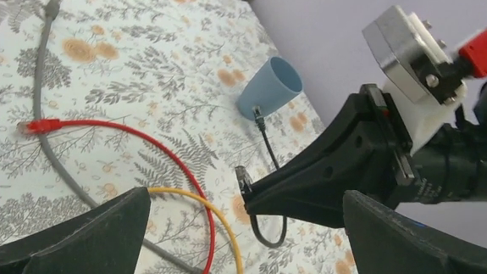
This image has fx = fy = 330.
1. Is the red plug at pixel <41, 126> right of the gripper or left of it?
left
2. What's the remaining forward stroke to the red plug at pixel <41, 126>? Use mm. Just the number.
160
